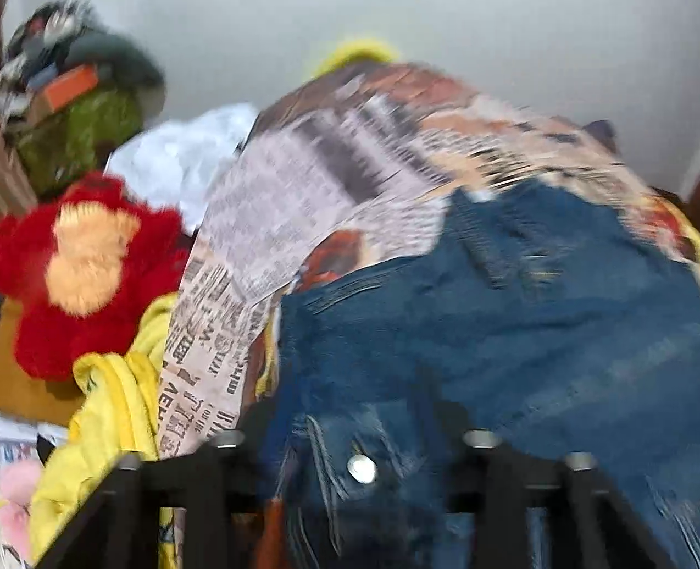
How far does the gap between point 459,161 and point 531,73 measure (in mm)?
1158

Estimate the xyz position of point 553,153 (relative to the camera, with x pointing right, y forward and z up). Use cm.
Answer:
(33.3, 45.4, 21.7)

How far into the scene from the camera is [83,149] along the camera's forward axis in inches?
34.66

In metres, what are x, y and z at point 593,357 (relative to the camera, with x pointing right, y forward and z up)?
(0.196, 0.217, -0.058)

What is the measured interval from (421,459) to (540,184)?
0.28 meters

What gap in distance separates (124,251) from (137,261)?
2.2 cm

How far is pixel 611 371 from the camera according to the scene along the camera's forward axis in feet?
0.69

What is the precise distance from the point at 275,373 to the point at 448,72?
1.37 m

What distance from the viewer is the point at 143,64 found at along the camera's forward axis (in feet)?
3.13

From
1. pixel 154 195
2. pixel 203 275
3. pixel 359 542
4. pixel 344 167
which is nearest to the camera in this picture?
pixel 359 542

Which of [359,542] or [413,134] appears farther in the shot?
[413,134]

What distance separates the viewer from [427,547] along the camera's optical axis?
0.16 m

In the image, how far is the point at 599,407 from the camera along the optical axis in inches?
7.80

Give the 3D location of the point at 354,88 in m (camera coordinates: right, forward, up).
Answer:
(0.007, 0.523, 0.343)

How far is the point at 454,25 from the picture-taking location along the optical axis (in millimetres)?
974

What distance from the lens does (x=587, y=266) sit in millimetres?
249

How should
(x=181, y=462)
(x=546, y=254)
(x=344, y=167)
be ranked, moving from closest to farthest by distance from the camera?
1. (x=181, y=462)
2. (x=546, y=254)
3. (x=344, y=167)

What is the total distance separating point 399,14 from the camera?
3.162 feet

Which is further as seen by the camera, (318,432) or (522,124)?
(522,124)

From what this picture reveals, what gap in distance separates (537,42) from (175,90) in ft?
5.12

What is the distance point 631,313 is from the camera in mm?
225

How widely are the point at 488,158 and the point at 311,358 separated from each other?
367 mm

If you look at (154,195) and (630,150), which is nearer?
(154,195)
